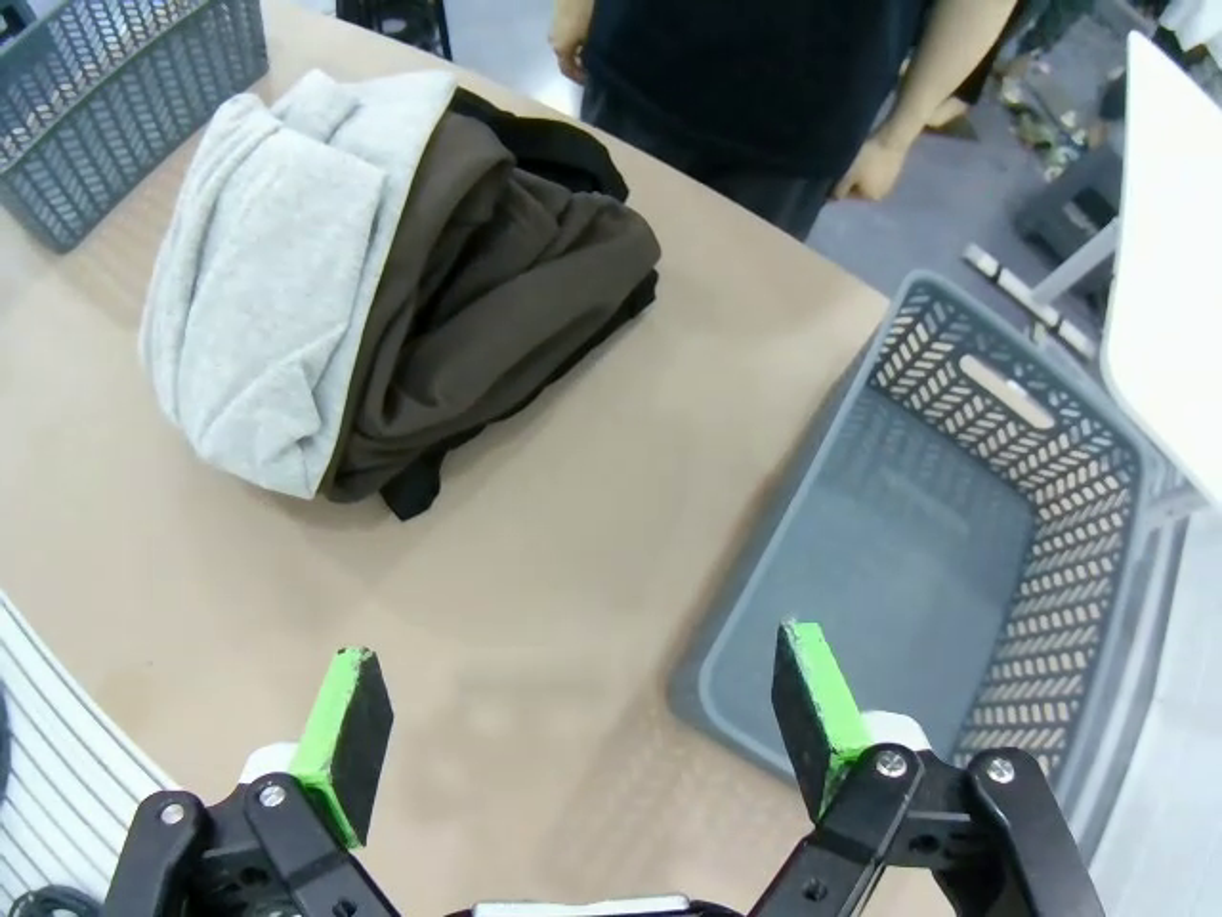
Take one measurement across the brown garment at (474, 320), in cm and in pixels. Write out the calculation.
Physical size: about 19.6 cm
Opposite edges: (379, 488), (553, 184)
Size in the image = sqrt((553 - 379)^2 + (488 - 184)^2) = 350 px
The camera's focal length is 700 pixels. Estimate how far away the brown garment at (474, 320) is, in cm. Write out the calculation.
Distance = focal length * physical size / size in the image = 700 * 19.6 / 350 = 39.2 cm
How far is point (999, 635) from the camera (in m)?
0.451
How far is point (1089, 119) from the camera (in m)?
2.146
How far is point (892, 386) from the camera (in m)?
0.488
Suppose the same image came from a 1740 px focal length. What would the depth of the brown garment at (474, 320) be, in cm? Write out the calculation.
Distance = focal length * physical size / size in the image = 1740 * 19.6 / 350 = 97.4 cm
